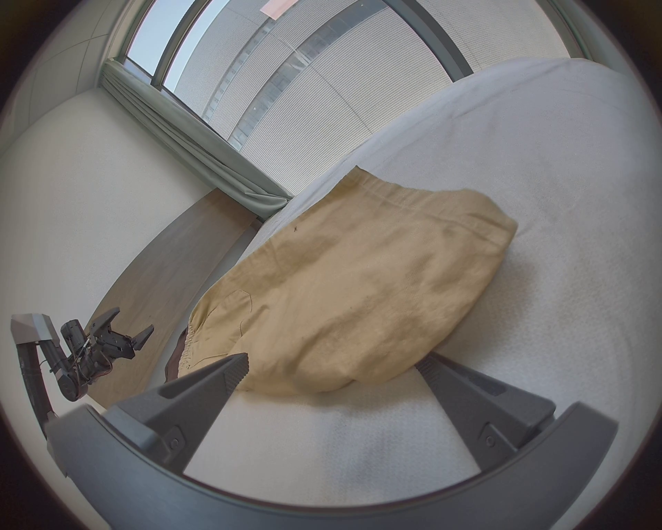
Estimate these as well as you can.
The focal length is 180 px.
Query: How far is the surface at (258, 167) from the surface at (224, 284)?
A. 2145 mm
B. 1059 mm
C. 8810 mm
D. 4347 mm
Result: B
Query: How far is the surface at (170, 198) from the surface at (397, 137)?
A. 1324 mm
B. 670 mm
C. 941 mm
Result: A
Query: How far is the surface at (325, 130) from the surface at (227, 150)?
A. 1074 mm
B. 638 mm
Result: B
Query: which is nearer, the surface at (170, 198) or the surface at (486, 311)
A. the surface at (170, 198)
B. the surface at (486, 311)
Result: B
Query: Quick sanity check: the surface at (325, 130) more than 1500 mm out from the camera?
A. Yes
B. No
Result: B
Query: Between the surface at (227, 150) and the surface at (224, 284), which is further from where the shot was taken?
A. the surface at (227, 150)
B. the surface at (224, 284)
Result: A
